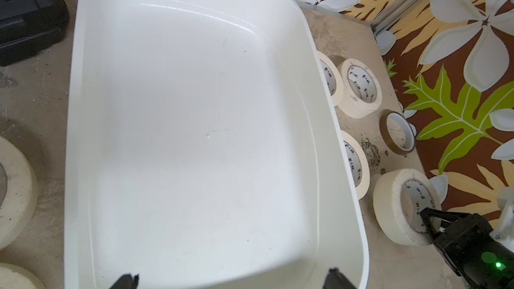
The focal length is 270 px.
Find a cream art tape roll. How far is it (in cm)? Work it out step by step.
Position in the image: (405, 193)
Edge pixels: (374, 206), (439, 206)
Span in the image = 439 - 374 = 65 px
True span ≈ 11.3 cm
Distance = focal length × true span / span in the image = 270 × 11.3 / 65 = 46.9 cm
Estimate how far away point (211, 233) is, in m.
0.34
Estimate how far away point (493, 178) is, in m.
0.55
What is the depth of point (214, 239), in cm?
33.8
